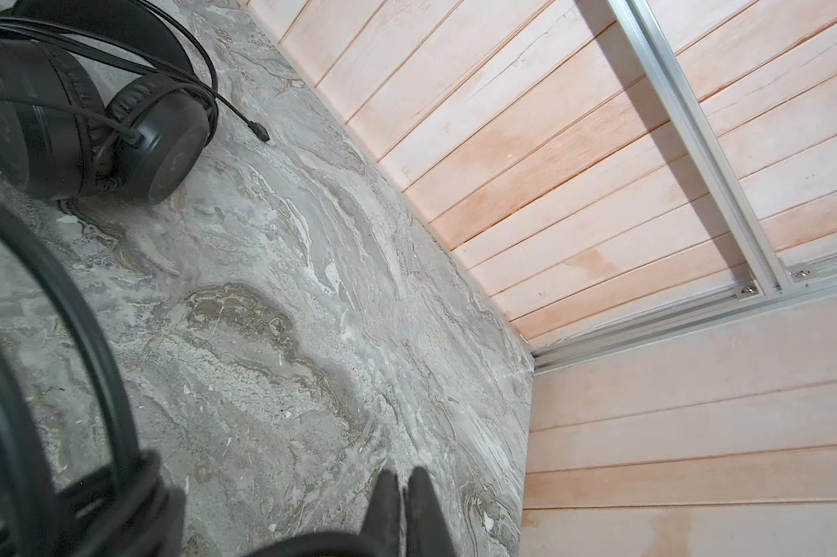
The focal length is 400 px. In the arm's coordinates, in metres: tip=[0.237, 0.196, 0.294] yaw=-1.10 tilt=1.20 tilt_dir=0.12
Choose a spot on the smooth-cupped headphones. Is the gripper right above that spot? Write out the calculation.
Smooth-cupped headphones: at (70, 148)
Going straight down, the gripper lands at: (119, 533)
Error right in the image ~ -0.114 m
Error up in the image ~ 0.198 m
Image right, in the arm's axes = (cos(yaw), sin(yaw)) = (cos(-1.10), sin(-1.10)) = (0.454, -0.891)
Image up, in the arm's axes = (-sin(yaw), cos(yaw)) = (0.891, 0.454)
Move = error right * image right + error up * image up = -0.114 * (0.454, -0.891) + 0.198 * (0.891, 0.454) = (0.125, 0.191) m
Goal = tip + move = (0.237, 0.196) + (0.125, 0.191) = (0.362, 0.387) m
Distance to move = sqrt(0.125**2 + 0.191**2) = 0.228 m
Lined up (within 0.02 m)? 0.228 >= 0.02, so no
